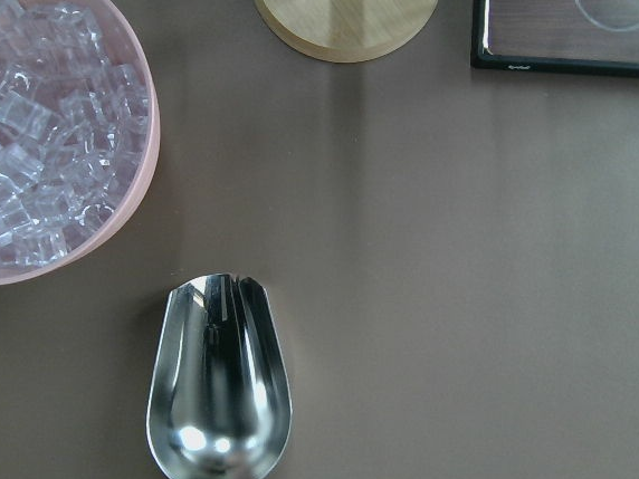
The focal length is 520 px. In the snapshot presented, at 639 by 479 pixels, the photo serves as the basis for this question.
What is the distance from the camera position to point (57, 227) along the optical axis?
1.055 ft

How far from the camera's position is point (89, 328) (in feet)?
1.255

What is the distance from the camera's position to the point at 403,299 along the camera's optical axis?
386 mm

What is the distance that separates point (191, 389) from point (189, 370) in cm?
1.3

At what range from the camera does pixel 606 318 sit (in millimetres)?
386

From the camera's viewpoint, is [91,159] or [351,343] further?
[351,343]

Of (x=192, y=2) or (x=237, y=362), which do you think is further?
(x=192, y=2)

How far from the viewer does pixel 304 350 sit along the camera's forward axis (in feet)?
1.256

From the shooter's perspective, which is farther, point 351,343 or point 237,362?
point 351,343

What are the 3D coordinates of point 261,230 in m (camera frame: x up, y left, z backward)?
(0.007, 0.044, -0.390)

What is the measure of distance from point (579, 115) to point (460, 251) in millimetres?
139

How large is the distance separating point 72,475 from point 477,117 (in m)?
0.405

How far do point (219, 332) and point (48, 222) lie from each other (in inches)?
5.22

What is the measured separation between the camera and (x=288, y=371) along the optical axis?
38.2 cm

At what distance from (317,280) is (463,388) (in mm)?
133

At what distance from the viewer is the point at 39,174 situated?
0.335 metres

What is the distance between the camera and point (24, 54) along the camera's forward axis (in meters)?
0.348

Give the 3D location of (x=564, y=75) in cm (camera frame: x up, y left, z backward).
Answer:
(12.6, -18.8, -40.2)

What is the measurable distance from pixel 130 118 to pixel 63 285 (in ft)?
0.458

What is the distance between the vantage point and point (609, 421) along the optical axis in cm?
38.0

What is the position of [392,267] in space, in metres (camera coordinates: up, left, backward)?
(-0.021, -0.055, -0.388)
